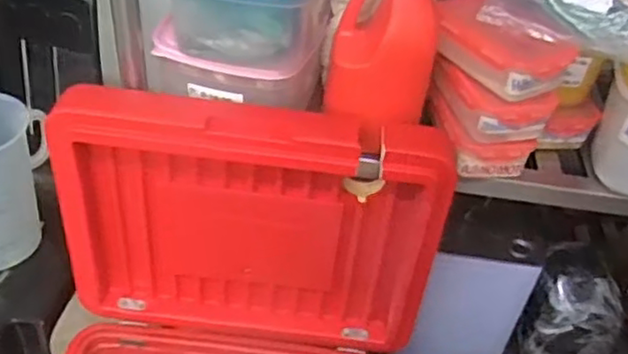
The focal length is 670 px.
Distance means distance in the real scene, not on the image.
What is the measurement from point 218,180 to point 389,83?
11.55 inches

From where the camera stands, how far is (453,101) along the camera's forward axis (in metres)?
0.979

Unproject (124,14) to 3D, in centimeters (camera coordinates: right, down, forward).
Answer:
(-25.6, -21.9, 88.9)

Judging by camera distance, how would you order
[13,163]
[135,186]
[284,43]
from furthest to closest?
[13,163]
[135,186]
[284,43]

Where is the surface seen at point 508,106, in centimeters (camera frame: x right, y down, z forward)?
(26.4, -9.6, 90.7)

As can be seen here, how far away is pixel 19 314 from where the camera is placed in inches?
53.34

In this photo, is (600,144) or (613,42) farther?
(600,144)

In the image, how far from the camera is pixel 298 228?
104.5 cm

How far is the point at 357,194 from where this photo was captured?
1.019m

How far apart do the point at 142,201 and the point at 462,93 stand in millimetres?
510

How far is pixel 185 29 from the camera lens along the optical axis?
0.886 metres

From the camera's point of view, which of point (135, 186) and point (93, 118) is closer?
point (93, 118)

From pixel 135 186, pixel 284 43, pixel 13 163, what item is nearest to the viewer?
pixel 284 43

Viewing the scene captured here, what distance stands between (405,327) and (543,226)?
85.3 cm

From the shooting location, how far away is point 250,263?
3.654 feet

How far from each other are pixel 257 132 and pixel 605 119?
0.522 m

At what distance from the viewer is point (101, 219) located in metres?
1.058

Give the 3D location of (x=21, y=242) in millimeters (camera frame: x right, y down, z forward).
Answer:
(-533, 118, 1209)

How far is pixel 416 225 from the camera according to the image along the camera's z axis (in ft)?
3.197

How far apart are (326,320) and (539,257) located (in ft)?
1.292

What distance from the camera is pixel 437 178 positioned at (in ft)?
2.966

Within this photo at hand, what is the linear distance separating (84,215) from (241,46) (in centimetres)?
37.1

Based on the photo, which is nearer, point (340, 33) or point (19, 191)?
point (340, 33)
